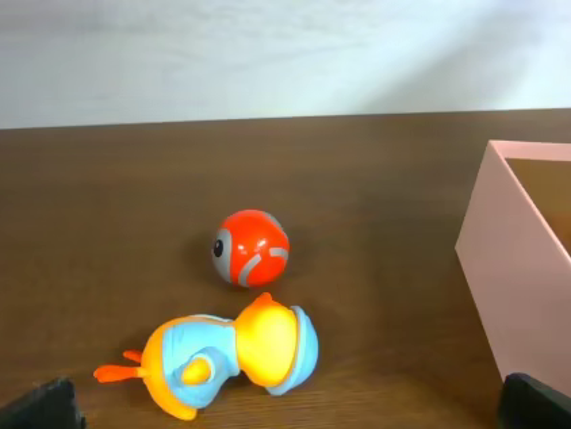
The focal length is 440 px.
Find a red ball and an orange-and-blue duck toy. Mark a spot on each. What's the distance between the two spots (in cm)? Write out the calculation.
Red ball: pixel (252, 244), depth ≈ 31.0 cm
Orange-and-blue duck toy: pixel (203, 347), depth ≈ 23.7 cm
Offset across the image ≈ 5.9 cm
Depth offset = 31.0 - 23.7 = 7.3 cm
Total distance = √(offset across the image² + depth offset²) = √(5.9² + 7.3²) = 9.4 cm
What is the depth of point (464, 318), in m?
0.320
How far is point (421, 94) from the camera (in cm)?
61.9
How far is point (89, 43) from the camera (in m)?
0.539
